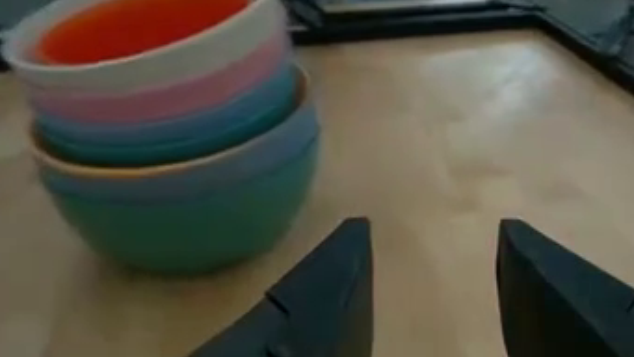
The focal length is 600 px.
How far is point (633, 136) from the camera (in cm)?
50.6
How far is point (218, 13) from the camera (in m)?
0.380
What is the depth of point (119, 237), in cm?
32.1
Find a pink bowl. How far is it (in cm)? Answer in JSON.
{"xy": [173, 101], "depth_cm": 28.8}
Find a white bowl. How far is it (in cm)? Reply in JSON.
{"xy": [183, 60], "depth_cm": 28.0}
